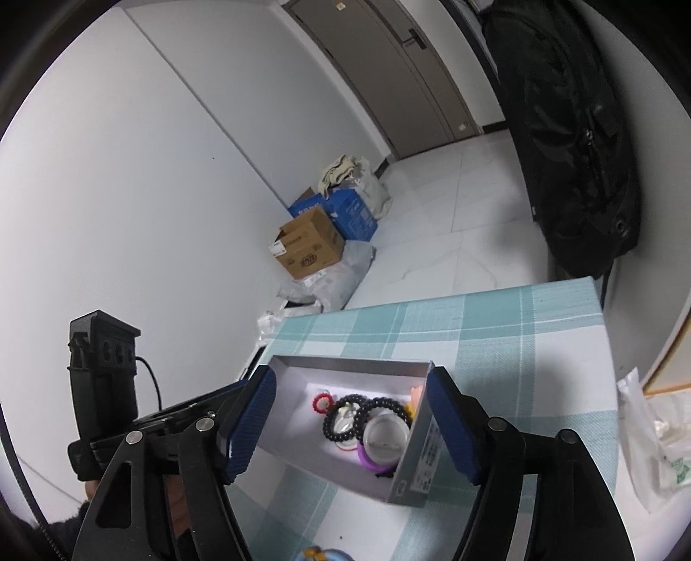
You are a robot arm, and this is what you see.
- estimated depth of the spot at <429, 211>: 51.4 inches.
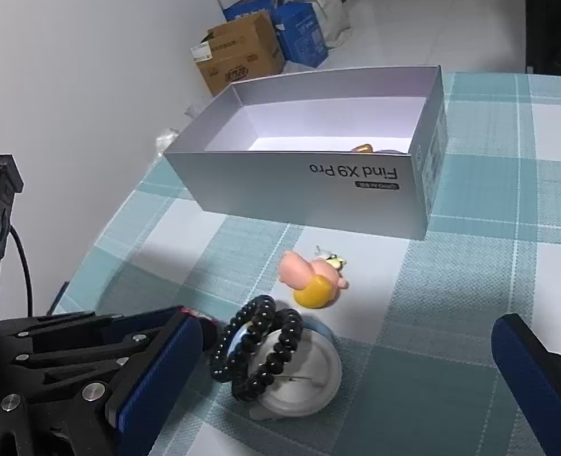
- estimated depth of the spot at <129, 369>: 3.1 inches.
